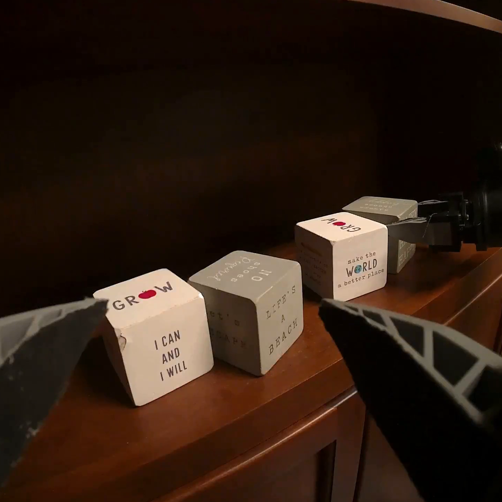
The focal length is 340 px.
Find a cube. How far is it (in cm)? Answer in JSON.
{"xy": [250, 292], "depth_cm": 26.8}
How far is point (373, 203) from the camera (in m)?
0.439
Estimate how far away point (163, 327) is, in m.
0.257
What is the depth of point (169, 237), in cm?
50.6
